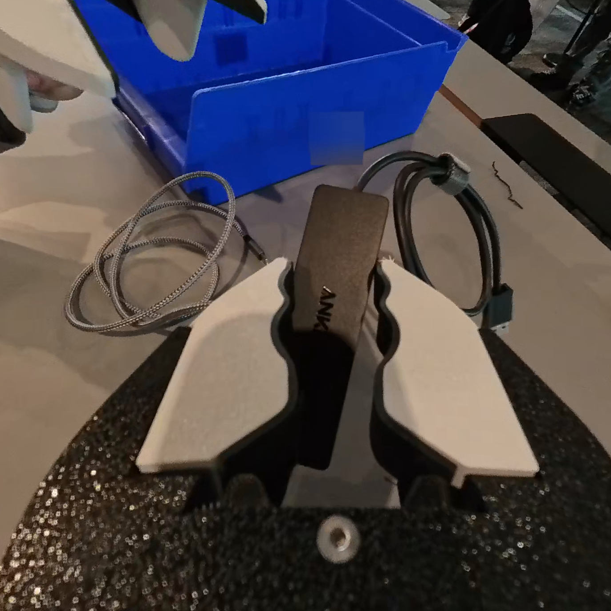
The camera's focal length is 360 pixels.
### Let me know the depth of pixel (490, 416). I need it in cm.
Estimated at 7.0 cm.

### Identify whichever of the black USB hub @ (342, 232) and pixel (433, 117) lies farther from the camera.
Pixel (433, 117) is the farther one.

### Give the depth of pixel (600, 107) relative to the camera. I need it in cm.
That's 205.2 cm.

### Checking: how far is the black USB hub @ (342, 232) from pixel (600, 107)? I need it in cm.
My estimate is 293.8 cm.

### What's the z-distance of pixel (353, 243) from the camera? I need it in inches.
The depth is 5.4 in.

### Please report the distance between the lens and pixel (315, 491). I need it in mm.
It's roughly 201 mm from the lens.

